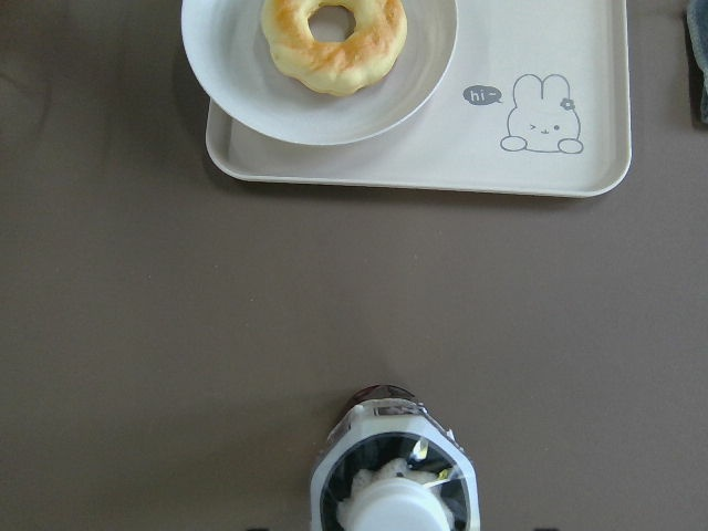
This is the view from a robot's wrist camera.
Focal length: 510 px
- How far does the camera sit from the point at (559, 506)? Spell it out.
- three hundred thirty-six millimetres
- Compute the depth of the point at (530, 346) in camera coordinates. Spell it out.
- three hundred fifty-five millimetres
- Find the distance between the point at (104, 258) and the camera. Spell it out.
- three hundred seventy-seven millimetres
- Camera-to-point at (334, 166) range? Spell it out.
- three hundred eighty-one millimetres
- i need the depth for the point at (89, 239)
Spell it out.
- three hundred eighty millimetres
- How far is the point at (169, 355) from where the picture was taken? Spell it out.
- three hundred sixty-three millimetres
